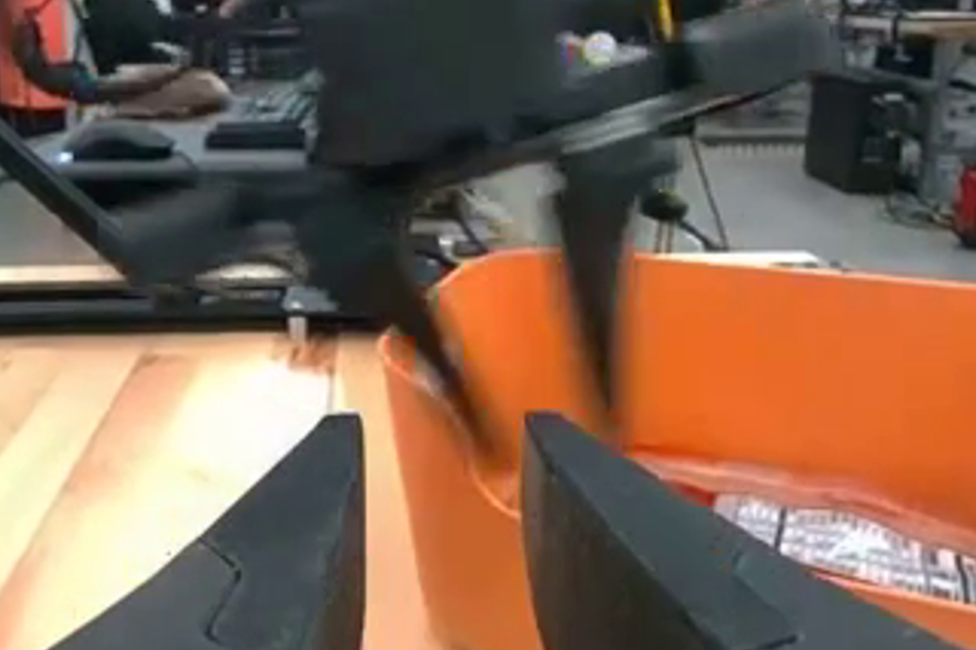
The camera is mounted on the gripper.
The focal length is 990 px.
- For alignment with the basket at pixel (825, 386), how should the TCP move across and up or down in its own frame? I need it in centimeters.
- right 20.4 cm, then down 15.0 cm
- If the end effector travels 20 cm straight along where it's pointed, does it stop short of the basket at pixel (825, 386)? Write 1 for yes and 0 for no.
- 1
